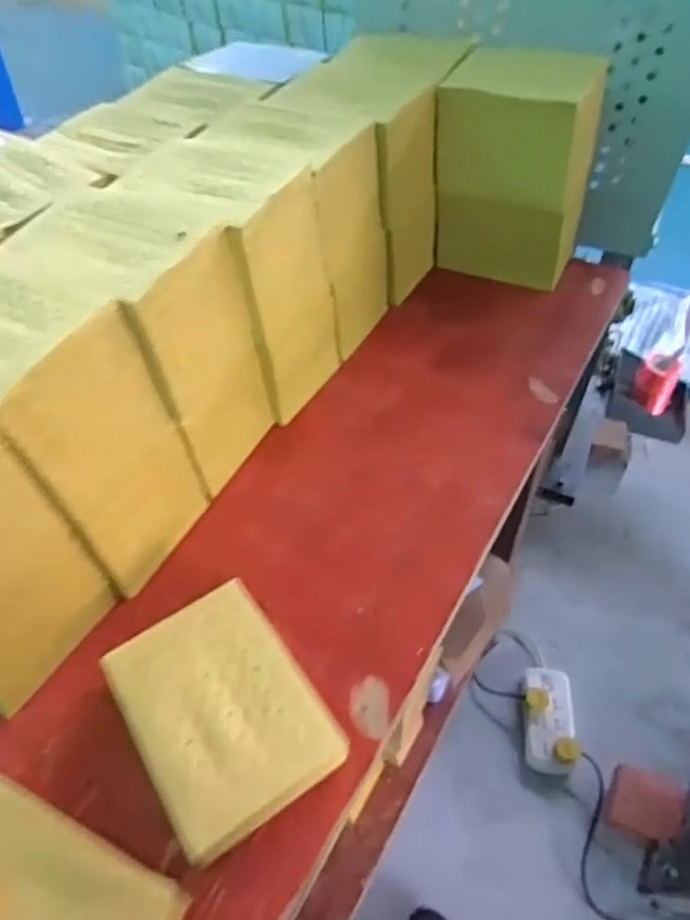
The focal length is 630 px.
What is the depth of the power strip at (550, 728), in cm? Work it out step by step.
Opposite edges: (548, 667), (552, 775)
Actual size ≈ 22.4 cm
Size in pixels = √((552 − 548)² + (775 − 667)²) = 108 px
Distance = focal length × actual size ÷ size in pixels = 630 × 22.4 ÷ 108 = 130.7 cm
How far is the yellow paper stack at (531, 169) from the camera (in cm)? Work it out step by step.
Opposite edges: (521, 50), (522, 287)
Actual size ≈ 29.4 cm
Size in pixels = √((522 − 521)² + (287 − 50)²) = 237 px
Distance = focal length × actual size ÷ size in pixels = 630 × 29.4 ÷ 237 = 78.2 cm
